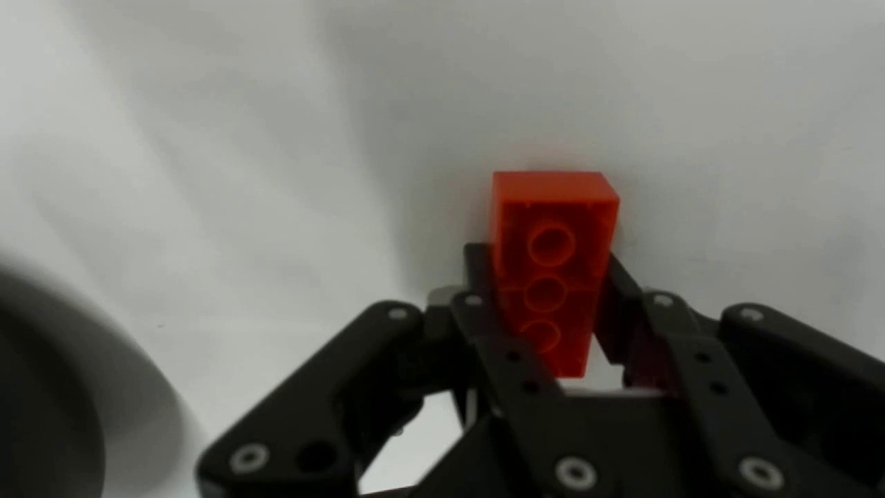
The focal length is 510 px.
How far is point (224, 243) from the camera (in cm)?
17.7
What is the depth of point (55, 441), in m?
0.184
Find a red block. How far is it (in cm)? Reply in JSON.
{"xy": [554, 206], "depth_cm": 13.5}
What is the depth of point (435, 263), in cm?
17.4
